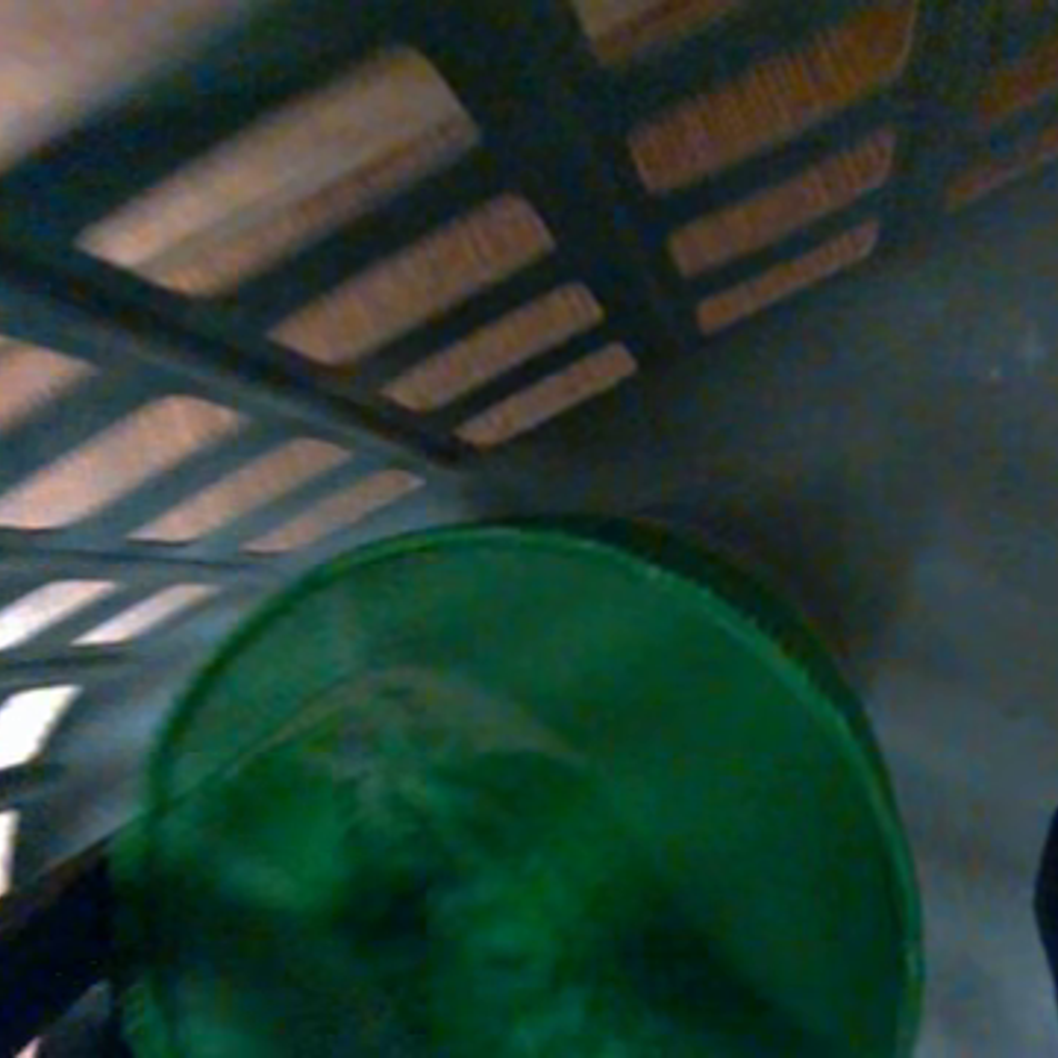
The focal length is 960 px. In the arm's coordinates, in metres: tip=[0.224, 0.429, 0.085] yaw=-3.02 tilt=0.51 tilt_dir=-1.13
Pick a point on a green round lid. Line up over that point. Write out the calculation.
Green round lid: at (512, 836)
Where the gripper would land: (608, 868)
Offset right in the picture ≈ -0.004 m
Offset up in the picture ≈ 0.009 m
Picture right, in the arm's axes = (cos(yaw), sin(yaw)) = (cos(-3.02), sin(-3.02)) = (-0.993, -0.121)
Picture up, in the arm's axes = (-sin(yaw), cos(yaw)) = (0.121, -0.993)
Move = offset right * picture right + offset up * picture up = -0.004 * (-0.993, -0.121) + 0.009 * (0.121, -0.993) = (0.005, -0.008) m
Goal = tip + move = (0.224, 0.429) + (0.005, -0.008) = (0.229, 0.421) m
Length of the move = sqrt(0.005^2 + (-0.008)^2) = 0.009 m
Lined up to begin with (within 0.02 m)? 0.009 < 0.02, so yes
